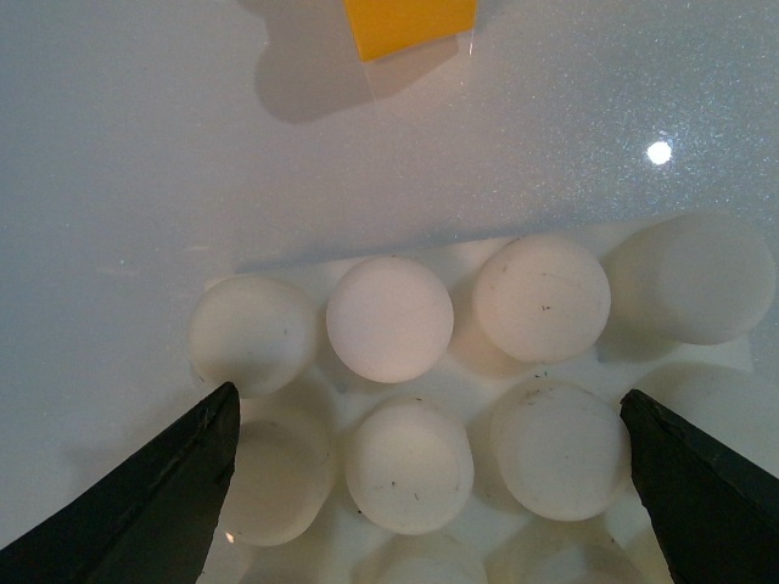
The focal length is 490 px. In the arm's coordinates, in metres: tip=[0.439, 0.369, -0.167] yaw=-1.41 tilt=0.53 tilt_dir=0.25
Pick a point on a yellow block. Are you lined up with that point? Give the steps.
Yellow block: pixel (387, 27)
Spot straight below the gripper: (427, 406)
Offset right in the image ≈ -0.011 m
Offset up in the image ≈ 0.088 m
Image right, in the arm's axes = (cos(yaw), sin(yaw)) = (cos(-1.41), sin(-1.41)) = (0.160, -0.987)
Image up, in the arm's axes = (-sin(yaw), cos(yaw)) = (0.987, 0.160)
Move = offset right * image right + offset up * image up = -0.011 * (0.160, -0.987) + 0.088 * (0.987, 0.160) = (0.085, 0.025) m
Goal = tip + move = (0.439, 0.369) + (0.085, 0.025) = (0.524, 0.394) m
Distance to move = sqrt(0.085^2 + 0.025^2) = 0.089 m
Lined up (within 0.02 m)? 0.089 >= 0.02, so no
